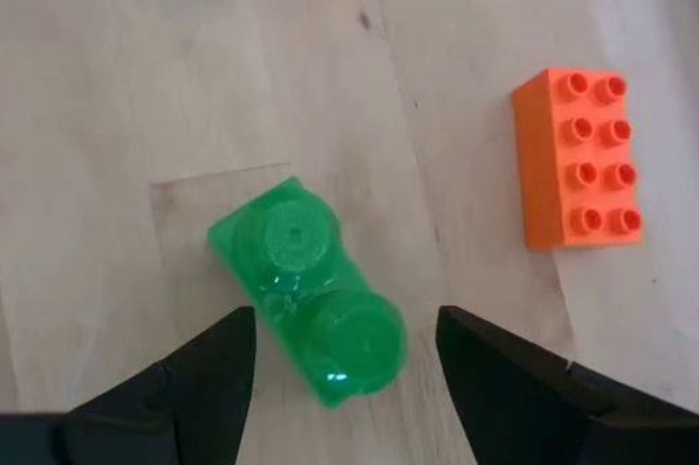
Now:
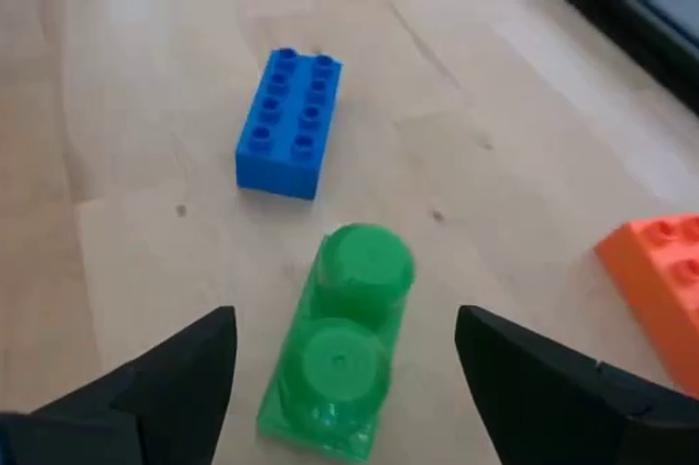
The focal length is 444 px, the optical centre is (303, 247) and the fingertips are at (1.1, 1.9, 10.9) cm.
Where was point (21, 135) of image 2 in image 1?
out of view
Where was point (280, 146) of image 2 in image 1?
out of view
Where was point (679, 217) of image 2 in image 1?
[598, 73]
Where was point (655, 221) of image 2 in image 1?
[572, 73]
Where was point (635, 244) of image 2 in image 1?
[546, 95]
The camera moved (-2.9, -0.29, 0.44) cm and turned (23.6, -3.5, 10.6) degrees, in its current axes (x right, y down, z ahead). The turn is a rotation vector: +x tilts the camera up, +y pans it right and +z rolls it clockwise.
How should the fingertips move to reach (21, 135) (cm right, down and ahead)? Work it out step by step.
Same point in image 1: out of view, so can't triangulate
Estimated depth ≈ 17.4 cm
Right of the camera = (x - centre x) × depth / focal length = (21 - 303) × 17.4 / 444 = -11.1 cm
Down from the camera = (y - centre y) × depth / focal length = (135 - 247) × 17.4 / 444 = -4.4 cm
Offset = (right, down, depth) - fingertips = (-11.1, -4.4, 17.4) - (1.1, 1.9, 10.9) = (-12.2, -6.3, 6.5) cm
Between the fingers? no
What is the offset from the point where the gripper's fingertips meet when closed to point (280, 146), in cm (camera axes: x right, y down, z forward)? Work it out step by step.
Same point in image 1: out of view, so can't triangulate
Estimated depth ≈ 16.1 cm
Right of the camera = (x - centre x) × depth / focal length = (280 - 303) × 16.1 / 444 = -0.8 cm
Down from the camera = (y - centre y) × depth / focal length = (146 - 247) × 16.1 / 444 = -3.7 cm
Offset = (right, down, depth) - fingertips = (-0.8, -3.7, 16.1) - (1.1, 1.9, 10.9) = (-1.9, -5.6, 5.2) cm
Between the fingers? no
